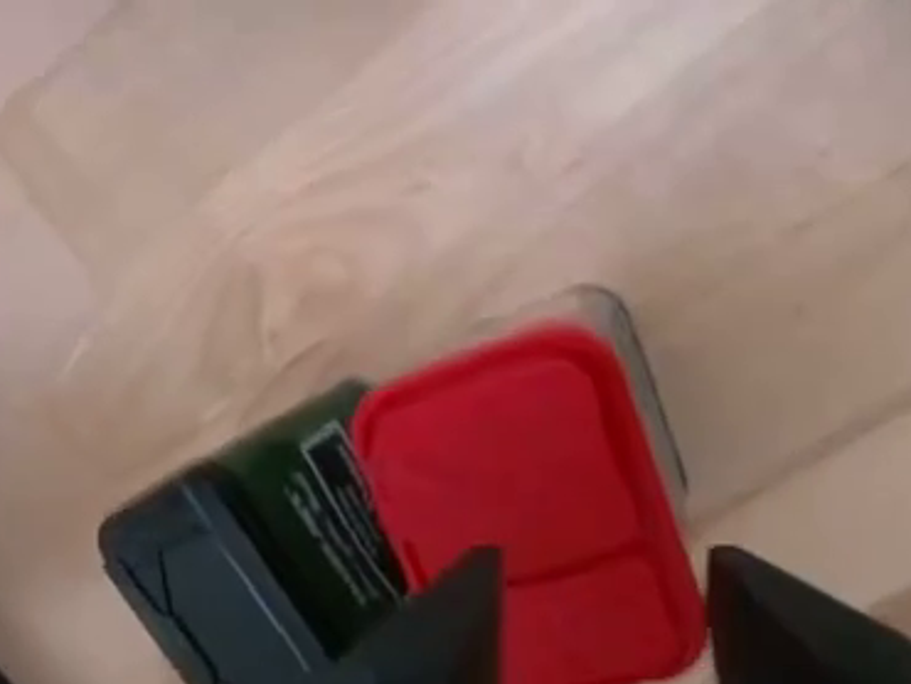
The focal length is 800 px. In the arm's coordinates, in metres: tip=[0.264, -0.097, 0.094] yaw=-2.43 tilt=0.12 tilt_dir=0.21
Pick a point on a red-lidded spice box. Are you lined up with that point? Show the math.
Red-lidded spice box: pixel (530, 510)
Where the gripper would land: (600, 526)
Error right in the image: about -0.011 m
Error up in the image: about 0.002 m
Image right, in the arm's axes = (cos(yaw), sin(yaw)) = (cos(-2.43), sin(-2.43)) = (-0.757, -0.653)
Image up, in the arm's axes = (-sin(yaw), cos(yaw)) = (0.653, -0.757)
Move = error right * image right + error up * image up = -0.011 * (-0.757, -0.653) + 0.002 * (0.653, -0.757) = (0.010, 0.006) m
Goal = tip + move = (0.264, -0.097) + (0.010, 0.006) = (0.274, -0.091) m
Length of the move = sqrt(0.010^2 + 0.006^2) = 0.012 m
Lined up (within 0.02 m)? 0.012 < 0.02, so yes
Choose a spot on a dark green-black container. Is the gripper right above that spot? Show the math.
Dark green-black container: pixel (235, 569)
Where the gripper would land: (600, 526)
Error right in the image: about -0.065 m
Error up in the image: about -0.013 m
Image right, in the arm's axes = (cos(yaw), sin(yaw)) = (cos(-2.43), sin(-2.43)) = (-0.757, -0.653)
Image up, in the arm's axes = (-sin(yaw), cos(yaw)) = (0.653, -0.757)
Move = error right * image right + error up * image up = -0.065 * (-0.757, -0.653) + (-0.013) * (0.653, -0.757) = (0.041, 0.052) m
Goal = tip + move = (0.264, -0.097) + (0.041, 0.052) = (0.305, -0.045) m
Length of the move = sqrt(0.041^2 + 0.052^2) = 0.066 m
Lined up (within 0.02 m)? 0.066 >= 0.02, so no
